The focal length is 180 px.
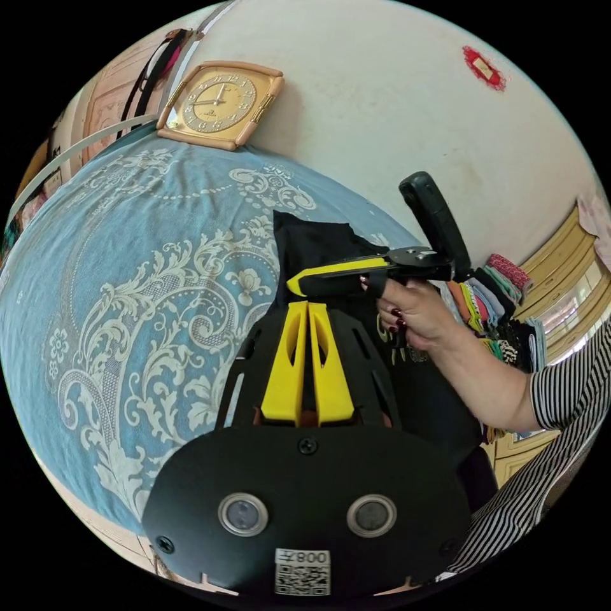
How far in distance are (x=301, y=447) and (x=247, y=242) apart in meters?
0.32

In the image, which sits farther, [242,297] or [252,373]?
[242,297]

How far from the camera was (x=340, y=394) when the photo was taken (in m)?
0.07

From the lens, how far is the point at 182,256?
0.730 ft

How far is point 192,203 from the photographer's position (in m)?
0.28

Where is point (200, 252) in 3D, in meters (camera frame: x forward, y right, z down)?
(0.242, -0.171, -0.092)

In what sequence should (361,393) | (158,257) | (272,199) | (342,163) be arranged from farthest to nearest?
(342,163) → (272,199) → (158,257) → (361,393)

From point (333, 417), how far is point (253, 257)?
0.929 ft

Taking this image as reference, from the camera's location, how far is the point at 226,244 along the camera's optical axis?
272 mm

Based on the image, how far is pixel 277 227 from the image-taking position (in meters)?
0.35

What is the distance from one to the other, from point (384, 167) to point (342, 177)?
0.729 ft

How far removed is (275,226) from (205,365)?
297 mm

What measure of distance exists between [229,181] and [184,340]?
16.69 inches

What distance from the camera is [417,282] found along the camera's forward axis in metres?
0.17

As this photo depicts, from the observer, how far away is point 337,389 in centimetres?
6.9

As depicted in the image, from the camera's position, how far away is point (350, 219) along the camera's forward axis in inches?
21.75

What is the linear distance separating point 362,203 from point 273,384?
865mm

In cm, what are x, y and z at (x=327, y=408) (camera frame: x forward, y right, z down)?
(6.2, 0.7, 3.8)

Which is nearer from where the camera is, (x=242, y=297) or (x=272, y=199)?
(x=242, y=297)

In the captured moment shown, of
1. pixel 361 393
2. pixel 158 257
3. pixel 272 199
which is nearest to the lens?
pixel 361 393

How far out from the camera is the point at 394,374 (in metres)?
0.31

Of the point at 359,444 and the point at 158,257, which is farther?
the point at 158,257

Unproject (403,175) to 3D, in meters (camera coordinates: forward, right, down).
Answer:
(0.669, 0.478, -0.682)
